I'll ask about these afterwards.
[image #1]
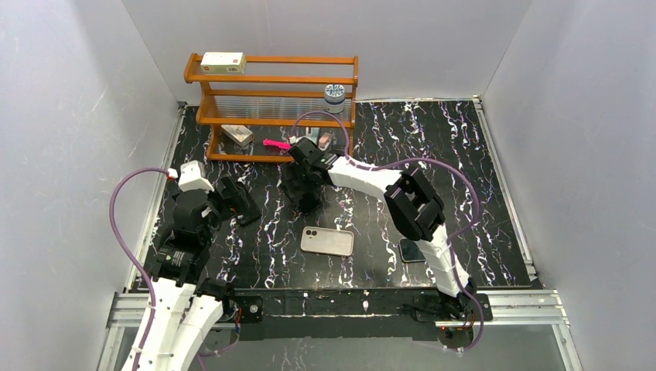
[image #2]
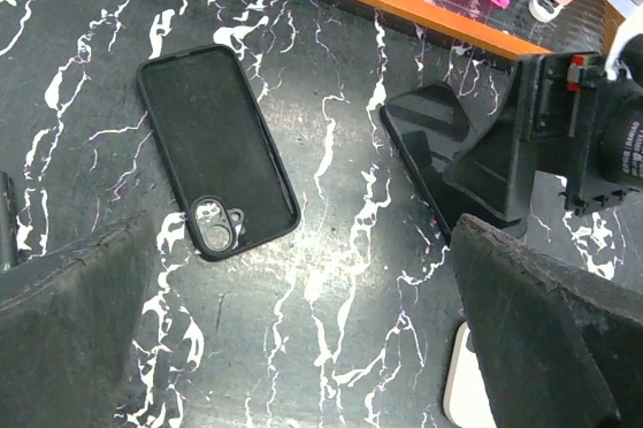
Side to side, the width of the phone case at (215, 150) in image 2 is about 77 mm.
